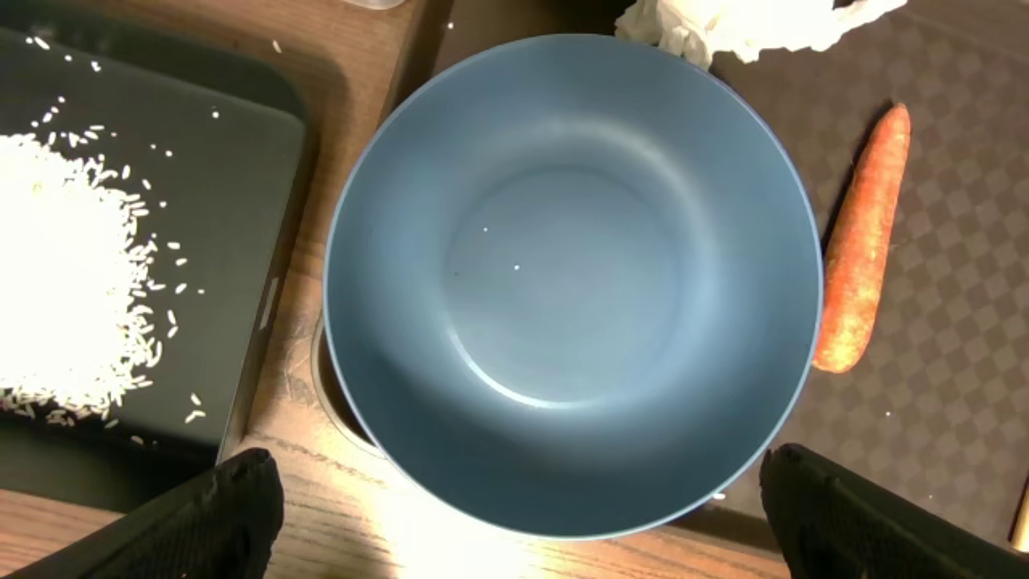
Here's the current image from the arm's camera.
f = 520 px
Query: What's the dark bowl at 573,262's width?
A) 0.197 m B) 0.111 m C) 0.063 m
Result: A
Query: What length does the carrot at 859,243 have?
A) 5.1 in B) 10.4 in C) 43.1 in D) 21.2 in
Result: A
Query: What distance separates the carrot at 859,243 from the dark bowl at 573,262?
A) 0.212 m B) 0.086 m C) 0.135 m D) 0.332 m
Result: C
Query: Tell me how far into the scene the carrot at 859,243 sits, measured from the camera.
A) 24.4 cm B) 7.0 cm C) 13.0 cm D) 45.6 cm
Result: A
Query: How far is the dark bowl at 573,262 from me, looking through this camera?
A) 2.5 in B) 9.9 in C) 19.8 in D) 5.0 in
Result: B
